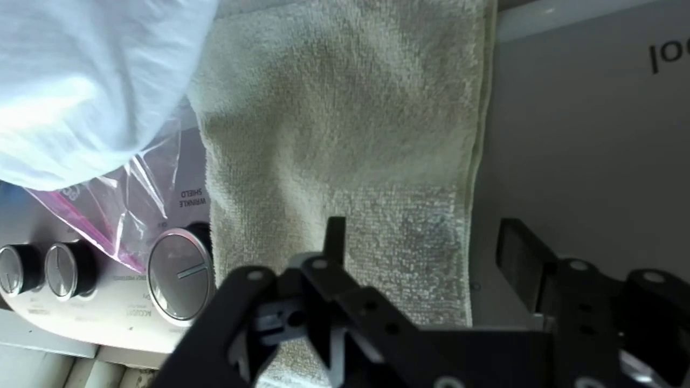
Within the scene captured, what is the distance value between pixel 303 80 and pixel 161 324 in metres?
0.218

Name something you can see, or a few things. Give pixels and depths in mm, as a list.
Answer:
- hem [476, 151]: 174 mm
- big dial [180, 277]: 256 mm

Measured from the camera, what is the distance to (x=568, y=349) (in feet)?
0.257

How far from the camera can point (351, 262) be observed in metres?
0.193

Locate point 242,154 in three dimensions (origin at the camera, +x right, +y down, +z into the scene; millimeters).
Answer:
(-62, -24, 232)

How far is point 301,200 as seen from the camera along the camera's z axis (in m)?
0.214

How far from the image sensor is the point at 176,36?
0.171 metres

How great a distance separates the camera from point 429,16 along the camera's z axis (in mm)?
184

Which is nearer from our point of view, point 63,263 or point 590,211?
point 590,211

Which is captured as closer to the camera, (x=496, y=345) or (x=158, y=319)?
(x=496, y=345)

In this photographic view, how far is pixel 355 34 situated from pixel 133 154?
13.5 cm

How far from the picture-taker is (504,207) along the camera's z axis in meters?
0.184

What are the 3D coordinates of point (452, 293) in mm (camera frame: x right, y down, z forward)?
(46, 43, 172)

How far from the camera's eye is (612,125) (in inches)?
6.45

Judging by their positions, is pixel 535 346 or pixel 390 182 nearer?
pixel 535 346

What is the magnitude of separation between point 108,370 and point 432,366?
760mm

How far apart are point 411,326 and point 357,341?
12 mm

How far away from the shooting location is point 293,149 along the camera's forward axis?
219 millimetres
